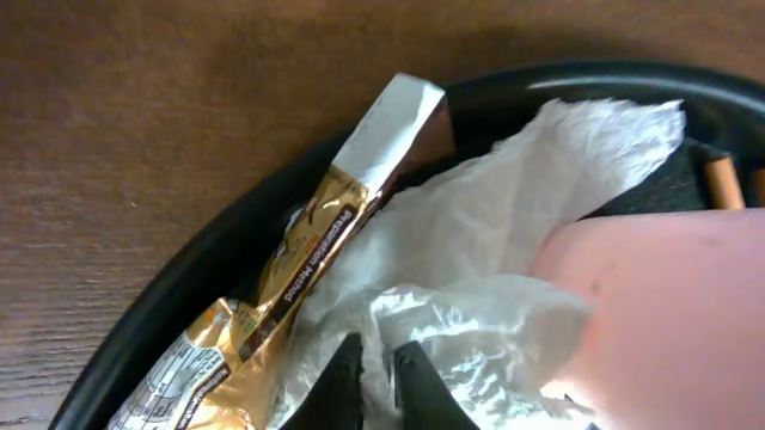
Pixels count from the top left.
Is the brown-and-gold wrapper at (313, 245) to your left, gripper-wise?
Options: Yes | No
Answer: Yes
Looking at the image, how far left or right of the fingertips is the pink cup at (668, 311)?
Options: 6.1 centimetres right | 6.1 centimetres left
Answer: 6.1 centimetres right
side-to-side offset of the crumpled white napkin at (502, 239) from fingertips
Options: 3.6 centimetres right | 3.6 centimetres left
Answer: 3.6 centimetres right
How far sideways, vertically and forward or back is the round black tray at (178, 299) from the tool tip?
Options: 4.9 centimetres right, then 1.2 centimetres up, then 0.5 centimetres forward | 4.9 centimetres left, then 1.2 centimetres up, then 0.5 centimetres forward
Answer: 4.9 centimetres left, then 1.2 centimetres up, then 0.5 centimetres forward
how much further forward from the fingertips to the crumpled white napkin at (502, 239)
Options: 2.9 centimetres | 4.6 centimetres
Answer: 2.9 centimetres
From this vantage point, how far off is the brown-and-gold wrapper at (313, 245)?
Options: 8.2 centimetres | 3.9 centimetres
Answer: 8.2 centimetres
